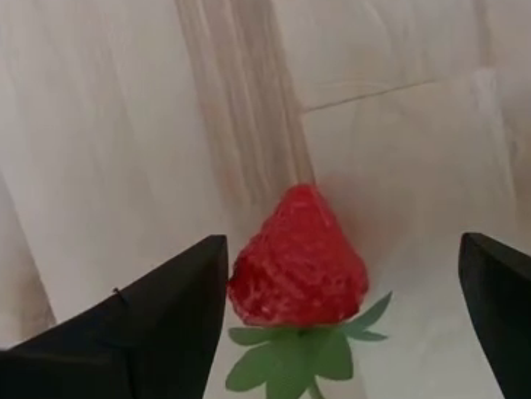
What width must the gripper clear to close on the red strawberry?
Measured across, the red strawberry comes to 3.0 cm.
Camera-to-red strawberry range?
The picture puts the red strawberry at a depth of 10.0 cm.
